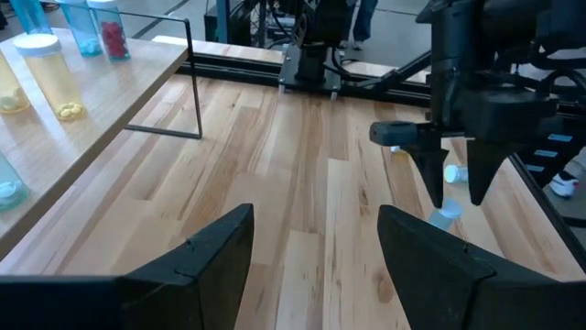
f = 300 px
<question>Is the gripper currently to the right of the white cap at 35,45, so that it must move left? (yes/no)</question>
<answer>Yes</answer>
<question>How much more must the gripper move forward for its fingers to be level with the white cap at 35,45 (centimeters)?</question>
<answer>12.6 centimeters</answer>
